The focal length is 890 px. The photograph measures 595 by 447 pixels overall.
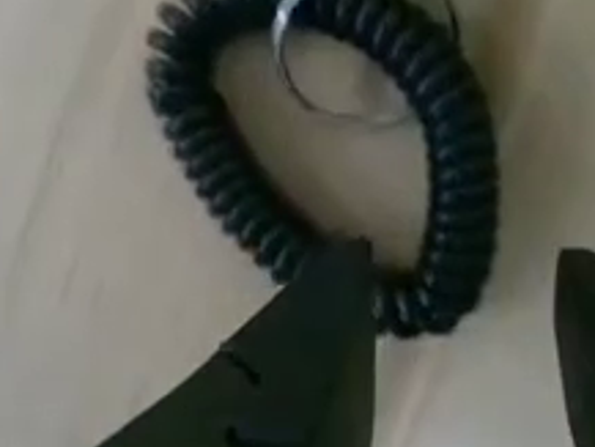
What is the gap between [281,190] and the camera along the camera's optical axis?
0.415ft

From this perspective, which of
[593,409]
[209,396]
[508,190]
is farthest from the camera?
[508,190]

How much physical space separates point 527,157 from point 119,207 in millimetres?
59

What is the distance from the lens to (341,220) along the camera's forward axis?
12.6 cm

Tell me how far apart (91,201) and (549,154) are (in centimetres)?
6.6

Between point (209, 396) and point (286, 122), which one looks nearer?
point (209, 396)

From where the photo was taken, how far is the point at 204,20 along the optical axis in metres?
0.119

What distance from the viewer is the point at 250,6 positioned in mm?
117

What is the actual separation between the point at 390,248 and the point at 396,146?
0.015 metres

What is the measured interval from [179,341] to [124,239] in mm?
17

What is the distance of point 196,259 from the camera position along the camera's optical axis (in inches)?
5.25

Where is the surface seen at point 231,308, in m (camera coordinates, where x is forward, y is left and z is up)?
(0.135, 0.009, -0.012)

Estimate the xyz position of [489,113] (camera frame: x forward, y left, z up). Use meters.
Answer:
(0.114, -0.025, 0.014)

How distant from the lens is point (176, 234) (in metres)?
0.133

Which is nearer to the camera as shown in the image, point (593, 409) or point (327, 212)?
point (593, 409)

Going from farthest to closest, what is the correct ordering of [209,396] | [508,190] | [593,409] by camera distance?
[508,190], [593,409], [209,396]

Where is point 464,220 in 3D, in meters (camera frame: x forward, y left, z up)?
(0.115, -0.022, 0.000)

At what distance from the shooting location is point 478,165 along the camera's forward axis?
0.113 metres

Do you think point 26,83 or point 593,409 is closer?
point 593,409

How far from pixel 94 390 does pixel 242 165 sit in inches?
1.78

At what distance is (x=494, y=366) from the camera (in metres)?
0.129

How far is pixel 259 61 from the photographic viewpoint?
12.2 centimetres
